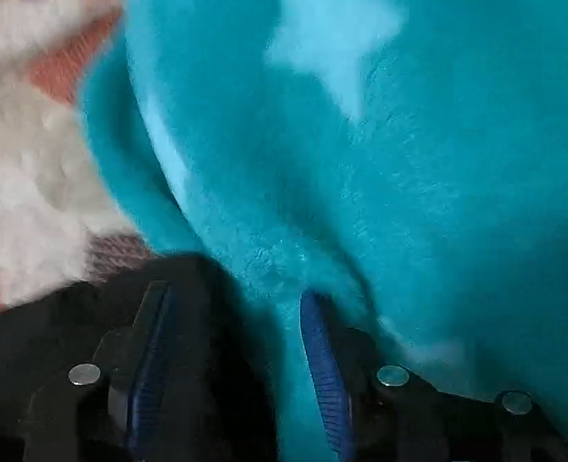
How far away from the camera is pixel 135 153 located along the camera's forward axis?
20.9 centimetres

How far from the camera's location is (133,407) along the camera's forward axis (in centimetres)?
7.1

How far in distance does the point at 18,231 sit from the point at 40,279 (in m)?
0.04

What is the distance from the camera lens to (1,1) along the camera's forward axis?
0.28 meters

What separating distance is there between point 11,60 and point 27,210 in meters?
0.12

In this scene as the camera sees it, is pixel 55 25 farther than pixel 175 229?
Yes

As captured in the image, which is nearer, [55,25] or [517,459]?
[517,459]

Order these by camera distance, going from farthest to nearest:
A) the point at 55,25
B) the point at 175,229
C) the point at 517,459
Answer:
the point at 55,25
the point at 175,229
the point at 517,459

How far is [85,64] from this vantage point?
9.77 inches

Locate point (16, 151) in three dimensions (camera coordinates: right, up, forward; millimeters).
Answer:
(-176, 49, 238)

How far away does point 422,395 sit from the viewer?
78mm

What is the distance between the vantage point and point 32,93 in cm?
24.6

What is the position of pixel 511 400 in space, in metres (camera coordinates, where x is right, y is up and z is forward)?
(0.048, -0.036, 0.074)

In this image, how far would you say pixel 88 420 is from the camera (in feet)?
0.23

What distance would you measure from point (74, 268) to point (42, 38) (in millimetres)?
170

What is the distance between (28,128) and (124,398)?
242 millimetres

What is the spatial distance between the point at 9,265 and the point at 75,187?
0.210 ft

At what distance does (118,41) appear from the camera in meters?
0.22

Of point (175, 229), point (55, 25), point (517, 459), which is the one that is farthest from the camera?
point (55, 25)

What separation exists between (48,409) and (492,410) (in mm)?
87

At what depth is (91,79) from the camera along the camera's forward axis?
22.0 cm

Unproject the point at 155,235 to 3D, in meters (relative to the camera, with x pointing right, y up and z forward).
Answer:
(-0.060, -0.003, 0.193)
